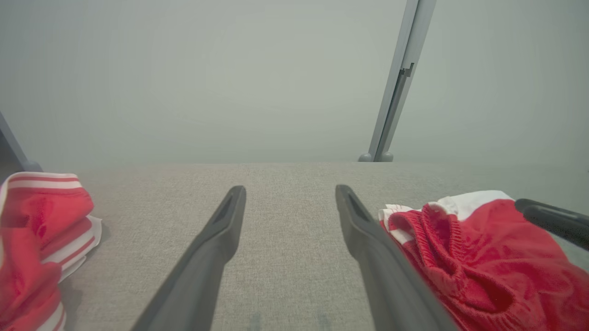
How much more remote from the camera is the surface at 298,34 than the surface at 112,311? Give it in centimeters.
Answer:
34.8 cm.
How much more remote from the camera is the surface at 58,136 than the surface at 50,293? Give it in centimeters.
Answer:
41.0 cm.
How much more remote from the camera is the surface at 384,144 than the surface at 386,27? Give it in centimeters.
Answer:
19.0 cm.
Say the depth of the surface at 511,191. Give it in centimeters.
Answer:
I'd say 33.1 cm.
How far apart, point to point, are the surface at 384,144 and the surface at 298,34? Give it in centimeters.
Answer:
I'd say 40.9 cm.
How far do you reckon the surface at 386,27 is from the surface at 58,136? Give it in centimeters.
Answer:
85.9 cm
